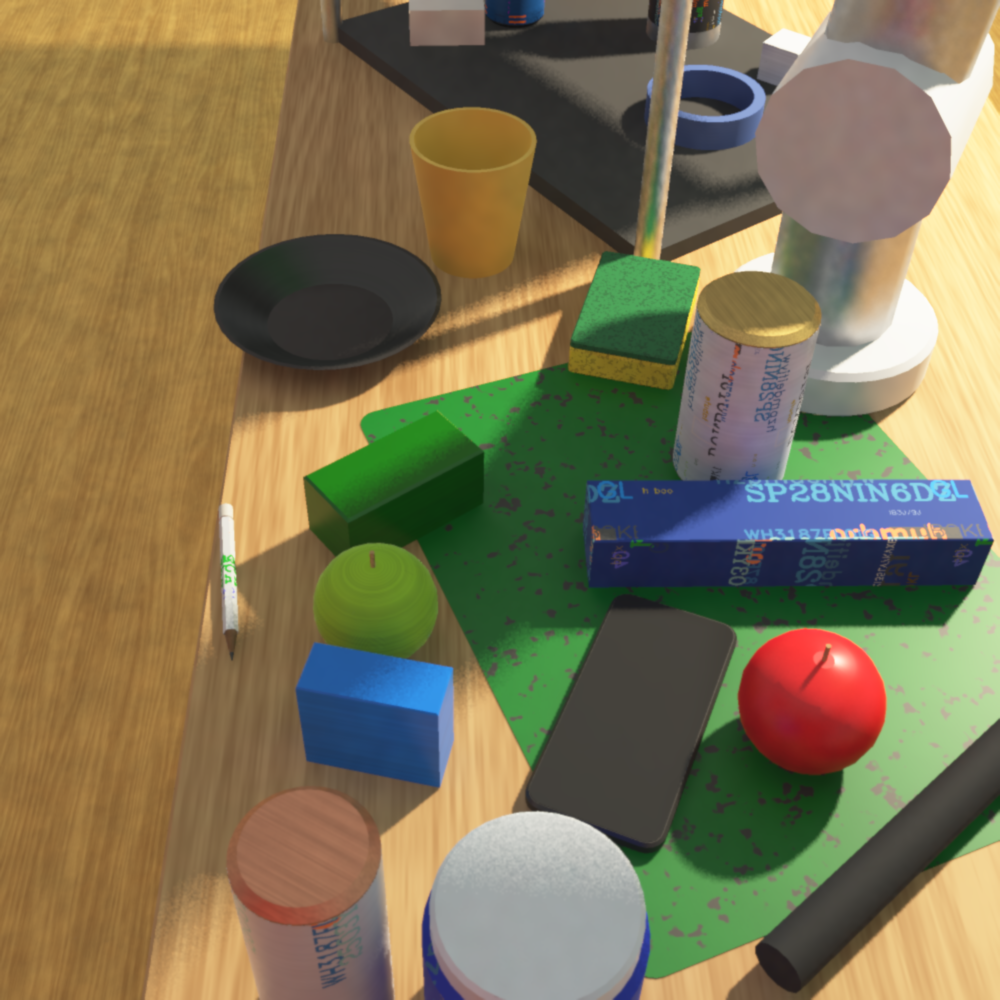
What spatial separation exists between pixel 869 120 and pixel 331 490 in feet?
1.13

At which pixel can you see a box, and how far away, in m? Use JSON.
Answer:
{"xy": [376, 714], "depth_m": 0.582}

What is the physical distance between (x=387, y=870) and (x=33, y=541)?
1.29 meters

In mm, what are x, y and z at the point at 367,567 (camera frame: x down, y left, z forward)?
(33, 65, 635)

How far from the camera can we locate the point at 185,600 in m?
1.66

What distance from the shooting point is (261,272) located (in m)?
0.88

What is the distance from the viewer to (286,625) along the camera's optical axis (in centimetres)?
68.3

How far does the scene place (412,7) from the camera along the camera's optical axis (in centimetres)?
110.3

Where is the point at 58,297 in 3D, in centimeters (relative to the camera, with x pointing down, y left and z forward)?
(-33.1, 72.1, 211.2)

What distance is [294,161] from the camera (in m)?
1.01

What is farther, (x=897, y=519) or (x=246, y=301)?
(x=246, y=301)

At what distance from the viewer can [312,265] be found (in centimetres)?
89.3

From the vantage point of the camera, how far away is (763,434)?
71.1cm

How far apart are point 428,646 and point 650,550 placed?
127mm

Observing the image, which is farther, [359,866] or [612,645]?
[612,645]

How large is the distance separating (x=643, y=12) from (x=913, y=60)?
56.0 centimetres

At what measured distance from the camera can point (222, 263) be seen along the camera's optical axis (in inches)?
86.13

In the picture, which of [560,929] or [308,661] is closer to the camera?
[560,929]

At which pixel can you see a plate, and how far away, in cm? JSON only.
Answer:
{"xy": [327, 301], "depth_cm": 87.7}
